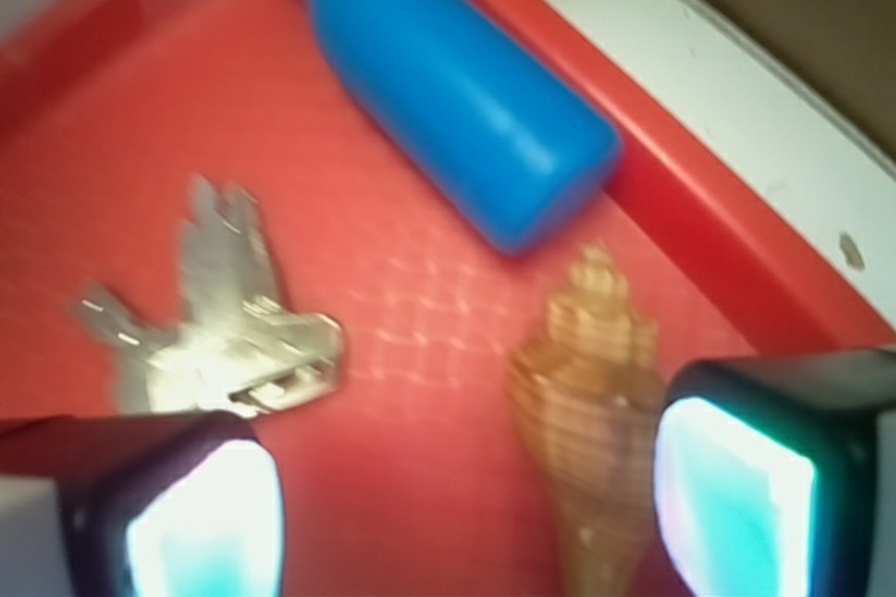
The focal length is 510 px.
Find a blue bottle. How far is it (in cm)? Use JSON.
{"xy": [501, 134], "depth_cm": 10.1}
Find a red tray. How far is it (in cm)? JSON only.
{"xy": [176, 68], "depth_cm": 13.9}
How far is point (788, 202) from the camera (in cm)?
12.0
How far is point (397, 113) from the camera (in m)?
0.113
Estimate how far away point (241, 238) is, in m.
0.122
